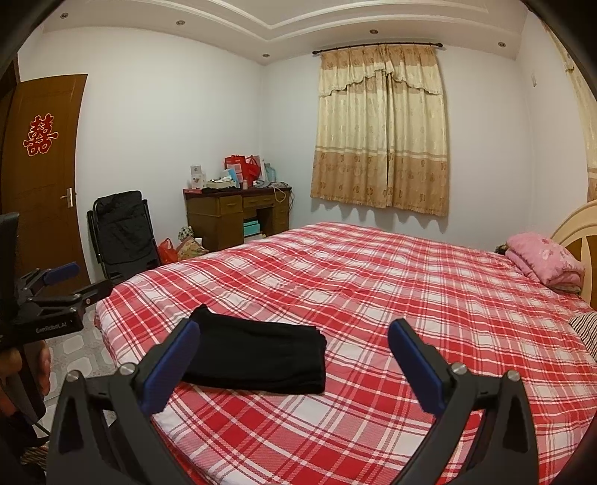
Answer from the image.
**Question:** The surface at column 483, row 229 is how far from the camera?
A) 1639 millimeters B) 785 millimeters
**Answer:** A

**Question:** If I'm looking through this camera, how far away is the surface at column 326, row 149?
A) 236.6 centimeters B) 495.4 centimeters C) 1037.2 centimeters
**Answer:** A

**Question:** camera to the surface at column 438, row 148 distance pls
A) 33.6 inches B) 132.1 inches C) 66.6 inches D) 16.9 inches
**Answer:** C

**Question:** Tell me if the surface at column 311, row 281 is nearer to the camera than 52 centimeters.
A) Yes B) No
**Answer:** B

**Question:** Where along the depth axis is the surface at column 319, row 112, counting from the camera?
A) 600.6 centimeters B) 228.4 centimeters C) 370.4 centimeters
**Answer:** B

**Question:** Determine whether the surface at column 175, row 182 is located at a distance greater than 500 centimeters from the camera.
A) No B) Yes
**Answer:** A

